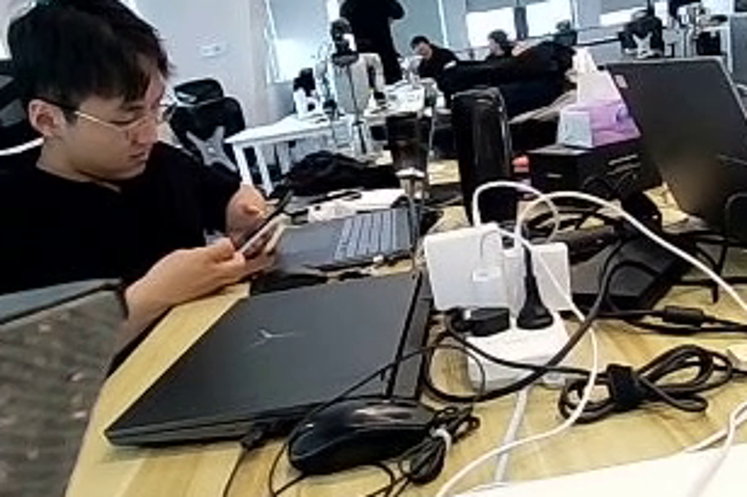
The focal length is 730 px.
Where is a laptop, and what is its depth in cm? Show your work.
Pixel: (284, 352)
Opposite edges: (157, 382), (425, 337)
Size in pixels = √((425 − 157)² + (382 − 337)²) = 272 px
Physical size ≈ 25.9 cm
Depth = focal length × physical size ÷ size in pixels = 730 × 25.9 ÷ 272 = 69.5 cm
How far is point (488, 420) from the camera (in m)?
0.563
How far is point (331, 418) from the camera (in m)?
0.544
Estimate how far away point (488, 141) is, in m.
1.141
